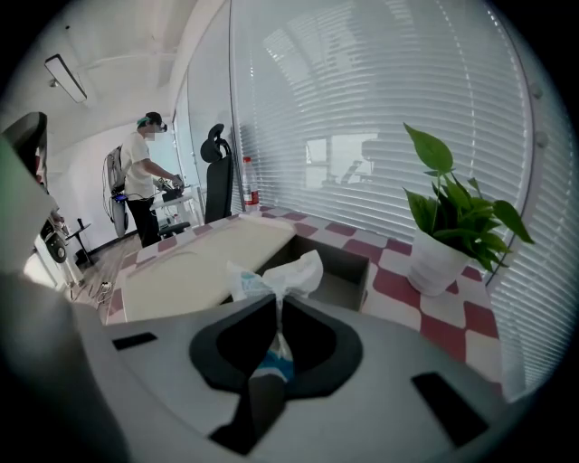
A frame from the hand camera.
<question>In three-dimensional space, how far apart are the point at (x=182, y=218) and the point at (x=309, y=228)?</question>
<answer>149.5 cm.</answer>
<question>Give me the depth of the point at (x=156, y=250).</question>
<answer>33.1 cm.</answer>
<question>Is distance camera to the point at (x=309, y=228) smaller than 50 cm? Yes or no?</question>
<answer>Yes.</answer>
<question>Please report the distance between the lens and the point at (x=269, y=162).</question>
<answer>58.2 cm.</answer>
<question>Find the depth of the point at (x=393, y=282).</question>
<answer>19.2 cm.</answer>
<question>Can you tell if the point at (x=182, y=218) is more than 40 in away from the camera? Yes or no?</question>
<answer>Yes.</answer>
